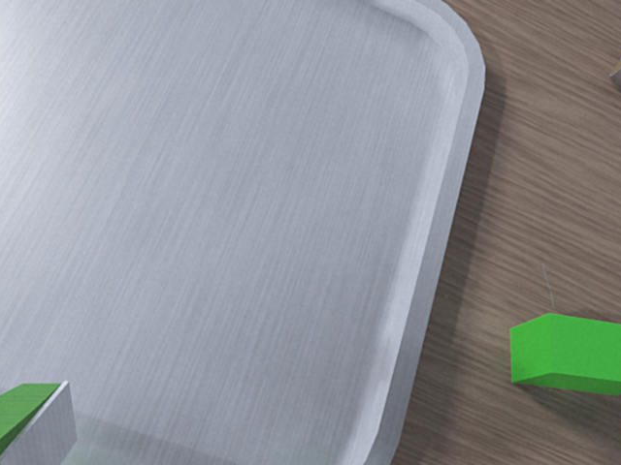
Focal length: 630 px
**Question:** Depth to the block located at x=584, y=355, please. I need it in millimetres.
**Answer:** 212 mm

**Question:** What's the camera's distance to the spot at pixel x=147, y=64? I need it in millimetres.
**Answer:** 238 mm

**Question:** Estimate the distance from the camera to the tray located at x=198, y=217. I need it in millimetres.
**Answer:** 222 mm

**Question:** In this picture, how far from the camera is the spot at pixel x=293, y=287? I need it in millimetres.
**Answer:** 221 mm

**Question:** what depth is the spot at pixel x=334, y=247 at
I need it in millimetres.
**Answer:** 230 mm

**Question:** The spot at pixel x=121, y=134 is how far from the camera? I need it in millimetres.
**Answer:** 227 mm

